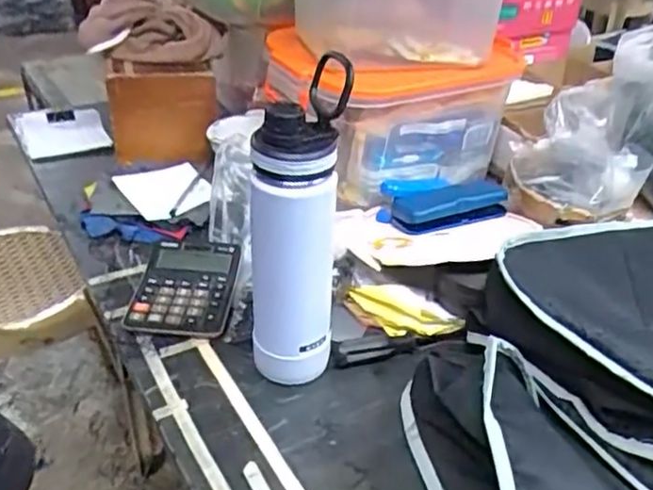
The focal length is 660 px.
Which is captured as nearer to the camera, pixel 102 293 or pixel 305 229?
pixel 305 229

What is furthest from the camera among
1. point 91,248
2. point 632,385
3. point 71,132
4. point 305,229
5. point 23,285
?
point 23,285

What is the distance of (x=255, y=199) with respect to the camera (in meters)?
0.566

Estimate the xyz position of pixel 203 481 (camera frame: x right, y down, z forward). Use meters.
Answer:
(-0.103, 0.199, 0.556)

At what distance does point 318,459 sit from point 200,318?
218mm

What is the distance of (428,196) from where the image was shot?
863 mm

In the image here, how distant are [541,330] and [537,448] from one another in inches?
4.79

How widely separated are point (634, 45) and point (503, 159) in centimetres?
23.2

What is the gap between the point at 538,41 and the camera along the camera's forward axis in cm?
121.5

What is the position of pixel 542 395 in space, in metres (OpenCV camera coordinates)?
(0.186, 0.130, 0.553)

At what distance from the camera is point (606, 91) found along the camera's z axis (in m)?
0.851

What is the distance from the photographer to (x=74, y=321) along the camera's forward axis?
131.3 centimetres

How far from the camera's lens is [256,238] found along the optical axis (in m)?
0.591

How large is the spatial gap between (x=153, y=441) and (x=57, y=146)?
0.754 m

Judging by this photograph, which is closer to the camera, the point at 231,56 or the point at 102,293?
the point at 102,293

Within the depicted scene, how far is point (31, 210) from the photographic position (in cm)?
255.4

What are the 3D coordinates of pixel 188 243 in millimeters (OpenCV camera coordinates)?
(-163, -1, 808)

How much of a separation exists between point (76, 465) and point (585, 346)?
131.9cm

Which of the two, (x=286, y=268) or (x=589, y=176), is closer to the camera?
(x=286, y=268)

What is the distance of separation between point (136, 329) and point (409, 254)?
0.308m

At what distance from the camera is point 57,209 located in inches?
35.80

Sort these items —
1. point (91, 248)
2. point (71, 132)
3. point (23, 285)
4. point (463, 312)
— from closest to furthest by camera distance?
point (463, 312) → point (91, 248) → point (71, 132) → point (23, 285)

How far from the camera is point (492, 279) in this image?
0.631 meters
